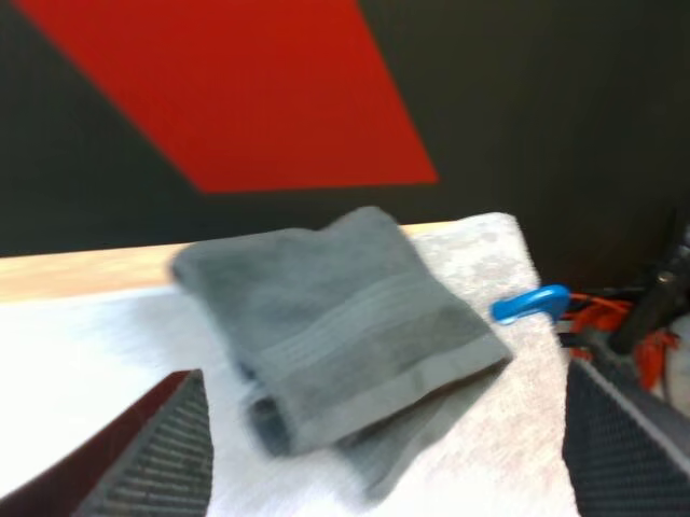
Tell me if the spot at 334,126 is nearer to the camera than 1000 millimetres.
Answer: Yes
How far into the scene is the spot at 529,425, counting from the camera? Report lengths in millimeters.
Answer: About 395 millimetres from the camera.
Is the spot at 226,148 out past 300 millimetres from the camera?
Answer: Yes
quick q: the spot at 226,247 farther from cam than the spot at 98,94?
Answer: No
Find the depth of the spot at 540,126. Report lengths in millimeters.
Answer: About 659 millimetres.
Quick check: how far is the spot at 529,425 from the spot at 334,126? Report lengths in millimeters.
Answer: Around 357 millimetres.
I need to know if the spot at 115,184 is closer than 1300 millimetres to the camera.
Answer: Yes
